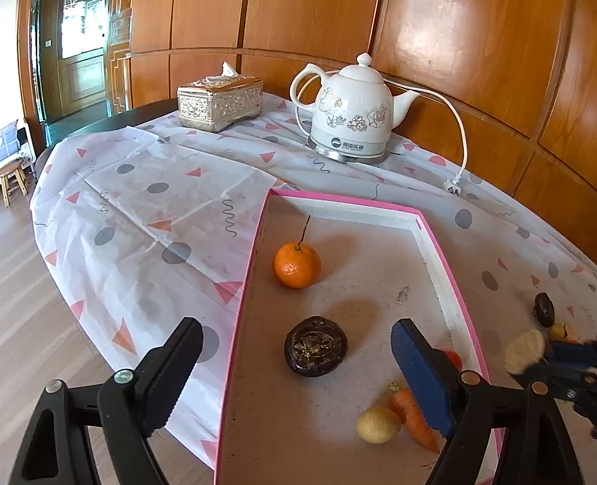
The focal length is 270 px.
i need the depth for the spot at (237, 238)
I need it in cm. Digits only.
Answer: 28.1
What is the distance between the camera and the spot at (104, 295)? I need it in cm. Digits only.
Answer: 21.3
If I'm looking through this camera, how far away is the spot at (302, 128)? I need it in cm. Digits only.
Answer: 52.4
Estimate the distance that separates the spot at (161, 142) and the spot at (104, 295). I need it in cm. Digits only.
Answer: 34.7
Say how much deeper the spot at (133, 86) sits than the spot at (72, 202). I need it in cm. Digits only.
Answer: 69.5
